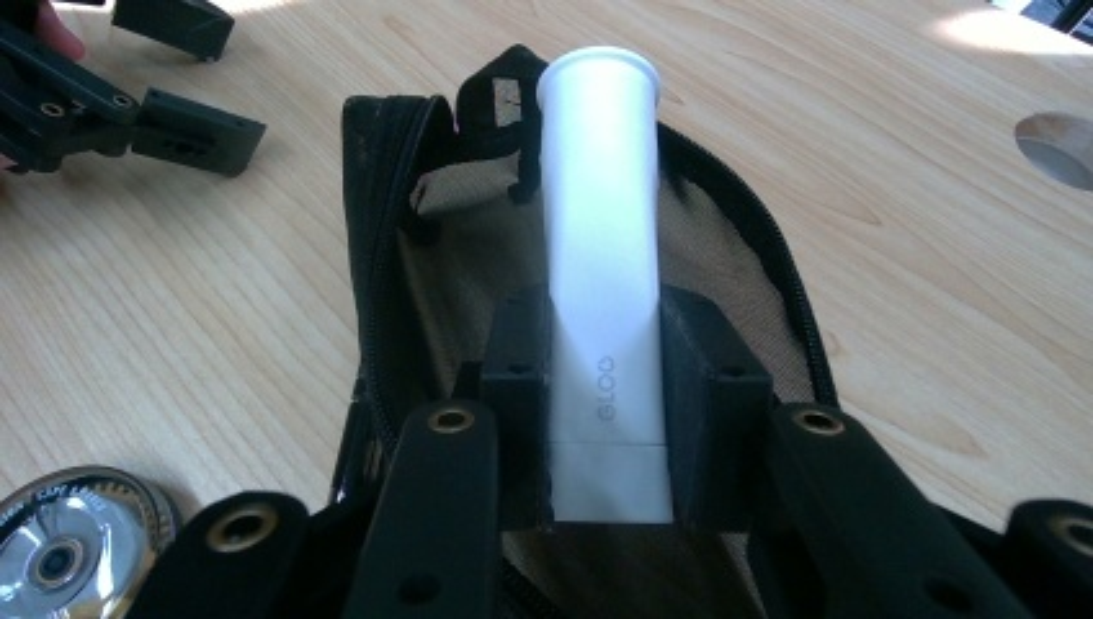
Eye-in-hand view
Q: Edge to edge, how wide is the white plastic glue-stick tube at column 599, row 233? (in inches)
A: 0.8 inches
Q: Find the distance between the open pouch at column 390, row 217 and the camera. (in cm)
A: 12.3 centimetres
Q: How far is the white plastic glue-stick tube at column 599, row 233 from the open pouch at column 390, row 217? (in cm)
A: 4.6 centimetres
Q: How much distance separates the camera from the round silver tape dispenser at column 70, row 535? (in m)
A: 0.142 metres
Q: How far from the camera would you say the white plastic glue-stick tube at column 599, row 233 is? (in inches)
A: 4.4 inches
